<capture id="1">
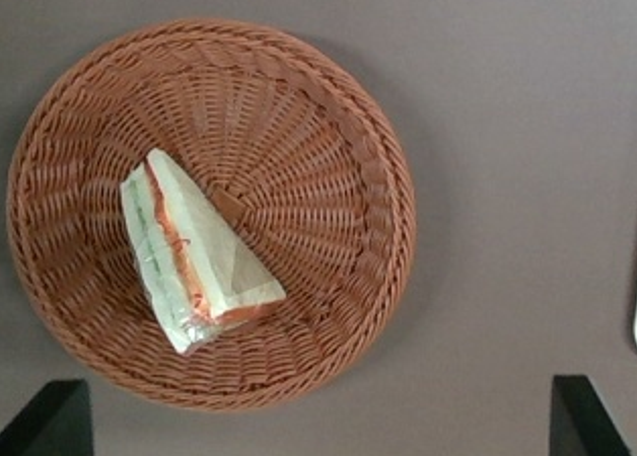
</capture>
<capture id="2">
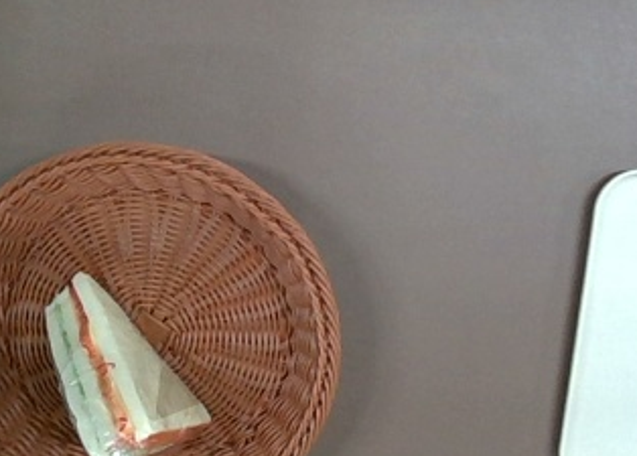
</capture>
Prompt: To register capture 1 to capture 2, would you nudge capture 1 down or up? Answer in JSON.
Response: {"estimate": "down"}

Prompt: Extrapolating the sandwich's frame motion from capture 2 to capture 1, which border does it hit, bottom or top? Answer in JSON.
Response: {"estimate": "top"}

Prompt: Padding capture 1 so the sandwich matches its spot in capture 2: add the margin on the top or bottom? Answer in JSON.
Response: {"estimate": "top"}

